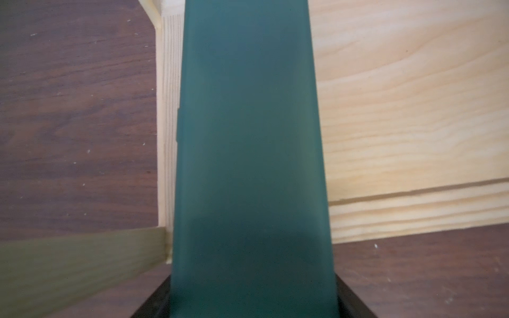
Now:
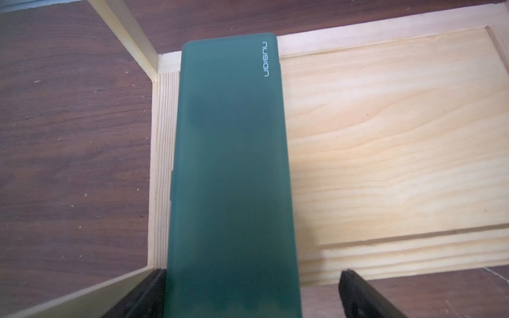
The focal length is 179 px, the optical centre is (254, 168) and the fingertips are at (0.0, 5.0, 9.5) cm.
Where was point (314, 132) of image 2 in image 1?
[344, 73]
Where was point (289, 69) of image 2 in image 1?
[313, 4]
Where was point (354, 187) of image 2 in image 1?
[393, 133]
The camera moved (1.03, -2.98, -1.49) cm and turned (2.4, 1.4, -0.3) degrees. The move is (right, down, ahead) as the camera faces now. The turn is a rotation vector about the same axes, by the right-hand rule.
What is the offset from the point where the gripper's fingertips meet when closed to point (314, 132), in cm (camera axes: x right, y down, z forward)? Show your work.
Same point in image 1: (344, 73)
Lens distortion: small
Corrected for the turn = (344, 73) rotated by (-2.4, -1.4, 0.3) degrees = (337, 84)
Parallax in y = 84 − 132 = -48 px
Pixels from centre = 84 − 168 = -84 px
Depth = (focal length × move down − pixels from centre × move ahead) ÷ parallax = (179 × (-2.98) − (-84) × (-1.49)) ÷ (-48) = (-533.42 − 125.16) ÷ (-48) = -658.58 ÷ (-48) = 13.7 cm
Right of the camera ≈ 4.6 cm
Down from the camera ≈ -2.6 cm
From the fingertips = (right, down, depth) − fingertips = (4.6, -2.6, 13.7) − (0.0, 5.0, 9.5) = (4.6, -7.6, 4.2) cm
Between the fingers? no
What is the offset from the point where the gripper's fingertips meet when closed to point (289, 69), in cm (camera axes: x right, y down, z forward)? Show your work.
Same point in image 1: (313, 4)
Lens distortion: small
Corrected for the turn = (313, 4) rotated by (-2.4, -1.4, 0.3) degrees = (307, 19)
Parallax in y = 19 − 69 = -50 px
Pixels from centre = 19 − 168 = -149 px
Depth = (focal length × move down − pixels from centre × move ahead) ÷ parallax = (179 × (-2.98) − (-149) × (-1.49)) ÷ (-50) = (-533.42 − 222.01) ÷ (-50) = -755.43 ÷ (-50) = 15.1 cm
Right of the camera ≈ 3.0 cm
Down from the camera ≈ -7.8 cm
From the fingertips = (right, down, depth) − fingertips = (3.0, -7.8, 15.1) − (0.0, 5.0, 9.5) = (3.0, -12.8, 5.6) cm
Between the fingers? no
